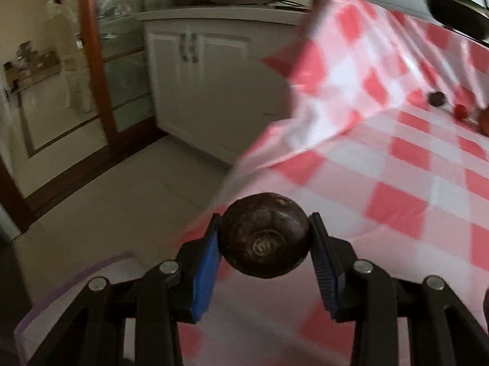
Query: Find the true width of the dark round fruit seen at (263, 235).
A: 0.039 m
B: 0.066 m
Result: A
Query: Next: the red fruit seen at (460, 109) or the dark round fruit seen at (263, 235), which is closer to the camera?
A: the red fruit
B: the dark round fruit
Result: B
Query: Checking: how far is the dark round fruit seen at (263, 235) from the red fruit seen at (460, 109)?
A: 0.282 m
B: 0.515 m
Result: B
